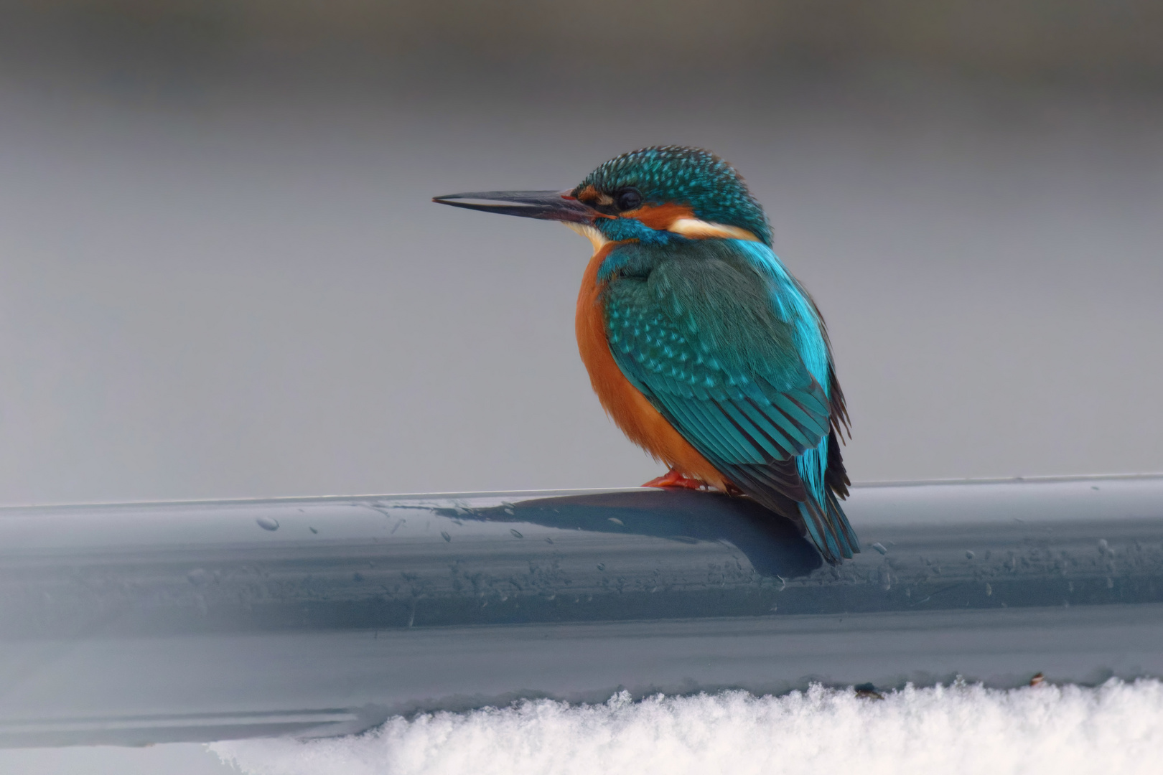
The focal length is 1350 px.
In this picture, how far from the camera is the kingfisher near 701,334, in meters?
0.318 meters
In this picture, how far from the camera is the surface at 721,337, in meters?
0.316 meters
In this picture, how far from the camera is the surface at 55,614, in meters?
0.225 meters
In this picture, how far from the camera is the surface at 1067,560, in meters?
0.239 meters
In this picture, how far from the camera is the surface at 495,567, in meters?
0.234 meters
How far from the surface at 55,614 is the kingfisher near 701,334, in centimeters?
15.7 centimeters
